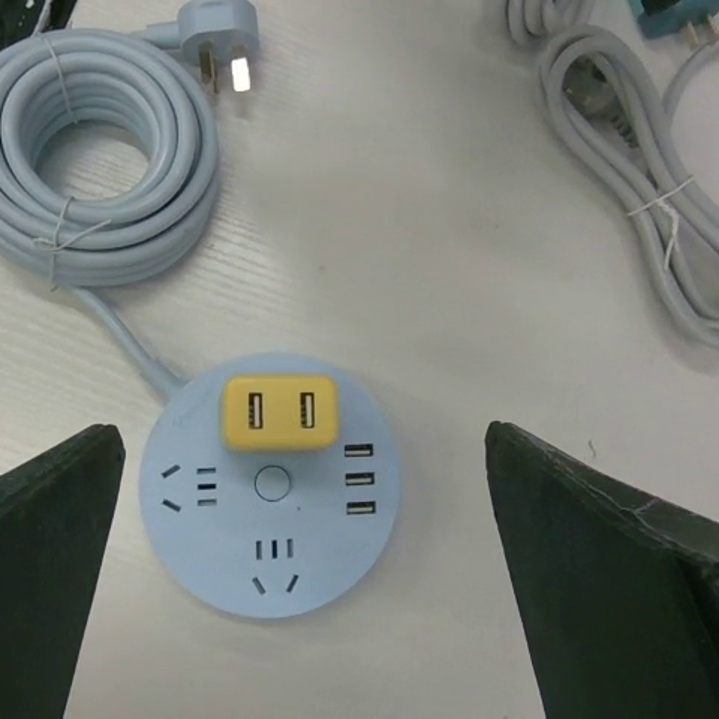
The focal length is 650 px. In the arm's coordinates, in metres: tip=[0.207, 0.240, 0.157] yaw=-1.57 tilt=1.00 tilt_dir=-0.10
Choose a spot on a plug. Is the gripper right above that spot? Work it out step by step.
Plug: at (279, 415)
Spot straight below the gripper: (267, 433)
Gap right in the image ≈ 0.004 m
Gap up in the image ≈ 0.006 m
Image right, in the arm's axes = (cos(yaw), sin(yaw)) = (cos(-1.57), sin(-1.57)) = (0.001, -1.000)
Image up, in the arm's axes = (-sin(yaw), cos(yaw)) = (1.000, 0.001)
Move = gap right × image right + gap up × image up = 0.004 × (0.001, -1.000) + 0.006 × (1.000, 0.001) = (0.006, -0.004) m
New position = tip + move = (0.207, 0.240) + (0.006, -0.004) = (0.213, 0.236) m
Length of the move = √(0.006² + (-0.004)²) = 0.007 m
Lined up (within 0.02 m)? 0.007 < 0.02, so yes
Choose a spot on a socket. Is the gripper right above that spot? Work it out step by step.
Socket: at (271, 517)
Spot straight below the gripper: (267, 433)
Gap right in the image ≈ 0.007 m
Gap up in the image ≈ -0.035 m
Image right, in the arm's axes = (cos(yaw), sin(yaw)) = (cos(-1.57), sin(-1.57)) = (0.001, -1.000)
Image up, in the arm's axes = (-sin(yaw), cos(yaw)) = (1.000, 0.001)
Move = gap right × image right + gap up × image up = 0.007 × (0.001, -1.000) + (-0.035) × (1.000, 0.001) = (-0.035, -0.007) m
New position = tip + move = (0.207, 0.240) + (-0.035, -0.007) = (0.172, 0.233) m
Length of the move = √((-0.035)² + (-0.007)²) = 0.036 m
Lined up (within 0.02 m)? 0.036 ≥ 0.02, so no
